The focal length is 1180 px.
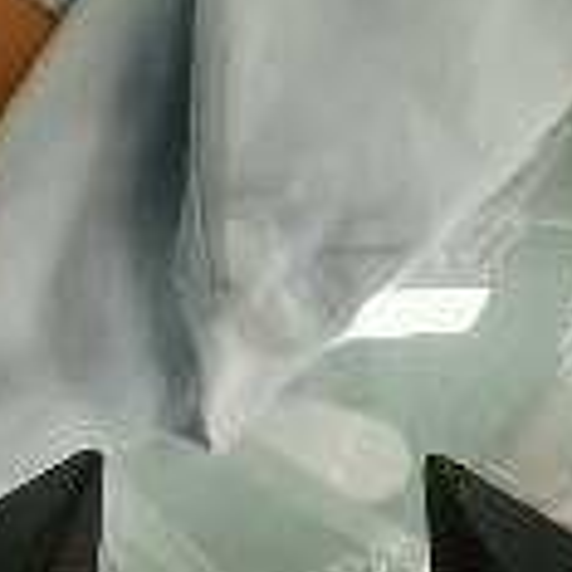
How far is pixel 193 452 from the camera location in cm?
23.6

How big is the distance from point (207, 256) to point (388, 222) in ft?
0.119

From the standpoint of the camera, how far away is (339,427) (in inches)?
11.25

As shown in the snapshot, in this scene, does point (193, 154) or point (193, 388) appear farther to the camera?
point (193, 388)

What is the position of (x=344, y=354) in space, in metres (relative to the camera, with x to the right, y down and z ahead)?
(0.013, 0.015, 0.265)

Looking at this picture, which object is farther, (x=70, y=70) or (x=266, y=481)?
(x=266, y=481)

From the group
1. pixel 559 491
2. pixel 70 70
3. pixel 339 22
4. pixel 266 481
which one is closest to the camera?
pixel 70 70

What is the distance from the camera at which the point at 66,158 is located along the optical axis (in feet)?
0.535

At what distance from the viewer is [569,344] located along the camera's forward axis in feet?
1.287

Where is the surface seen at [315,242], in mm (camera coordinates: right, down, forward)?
(5, -7, 201)

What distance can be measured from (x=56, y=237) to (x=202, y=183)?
0.026 meters

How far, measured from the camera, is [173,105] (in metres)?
0.174

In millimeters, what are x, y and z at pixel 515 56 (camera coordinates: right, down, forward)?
(40, -40, 206)

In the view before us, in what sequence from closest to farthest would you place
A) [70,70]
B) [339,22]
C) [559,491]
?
[70,70], [339,22], [559,491]

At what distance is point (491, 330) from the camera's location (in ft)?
1.080

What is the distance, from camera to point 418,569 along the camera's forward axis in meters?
0.395

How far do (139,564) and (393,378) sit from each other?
8.4 centimetres

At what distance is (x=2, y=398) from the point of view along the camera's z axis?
0.583 ft

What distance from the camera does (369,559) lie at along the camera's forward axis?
0.353 metres

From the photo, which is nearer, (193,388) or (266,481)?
(193,388)

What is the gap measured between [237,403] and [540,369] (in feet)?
0.647

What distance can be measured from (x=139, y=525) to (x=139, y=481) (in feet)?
0.046
